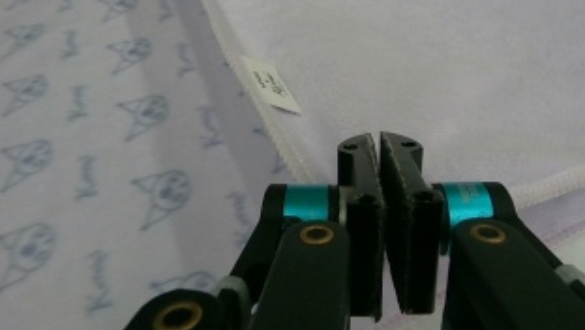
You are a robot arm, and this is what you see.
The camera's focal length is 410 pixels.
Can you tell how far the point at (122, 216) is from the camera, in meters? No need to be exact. 0.19
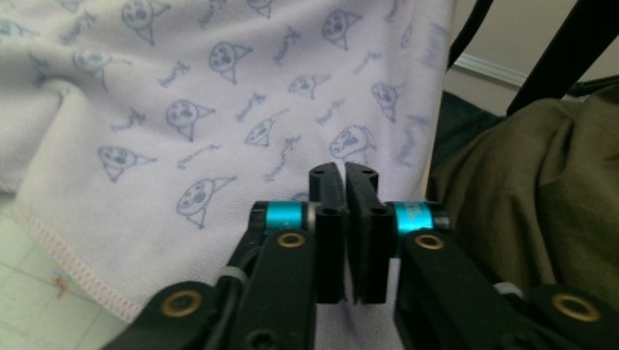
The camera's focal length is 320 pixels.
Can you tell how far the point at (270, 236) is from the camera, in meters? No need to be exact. 0.07
